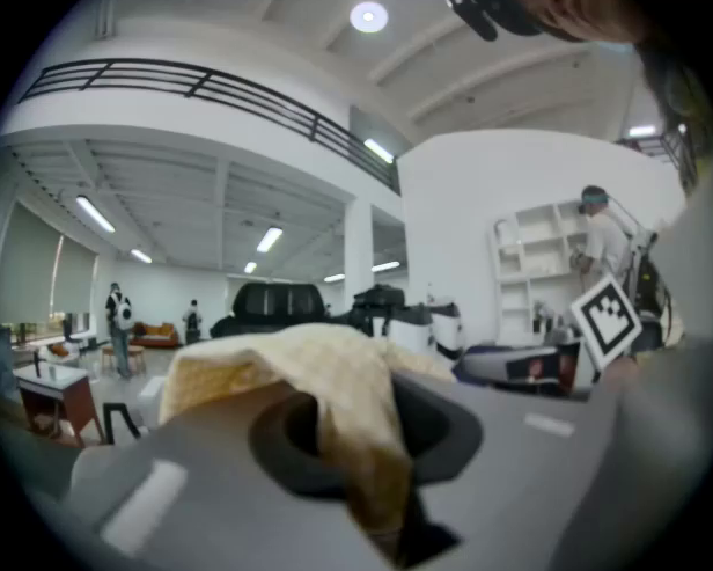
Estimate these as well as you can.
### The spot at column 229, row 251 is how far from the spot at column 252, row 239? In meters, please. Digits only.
1.15

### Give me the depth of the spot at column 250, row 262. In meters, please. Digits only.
4.58

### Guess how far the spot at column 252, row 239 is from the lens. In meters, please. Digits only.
3.42

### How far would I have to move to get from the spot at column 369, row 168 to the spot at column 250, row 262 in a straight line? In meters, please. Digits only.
4.08

